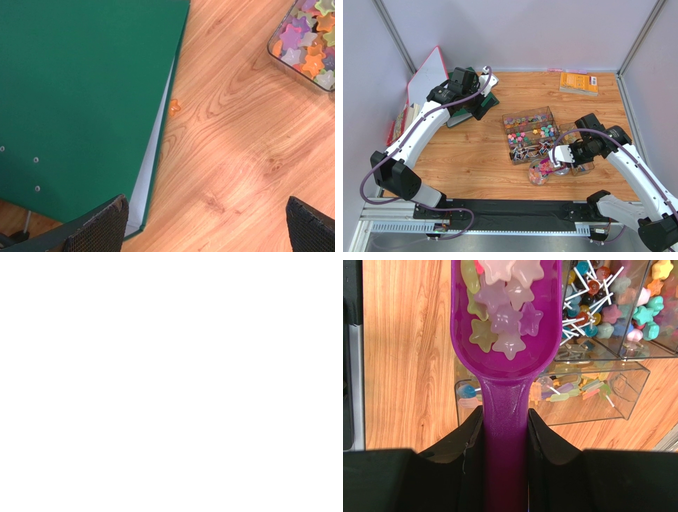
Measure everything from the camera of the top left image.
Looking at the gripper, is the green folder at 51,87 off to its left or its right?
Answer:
Left
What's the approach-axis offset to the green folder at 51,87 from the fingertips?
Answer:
Roughly 8.5 inches
